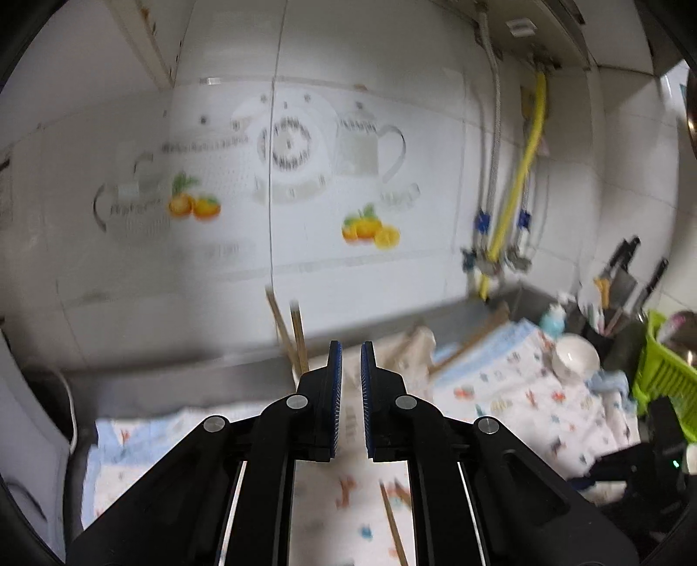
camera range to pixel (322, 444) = 0.07 m.
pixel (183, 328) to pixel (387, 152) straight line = 0.37 m.
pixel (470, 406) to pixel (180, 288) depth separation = 0.11 m.
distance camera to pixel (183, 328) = 0.31 m.
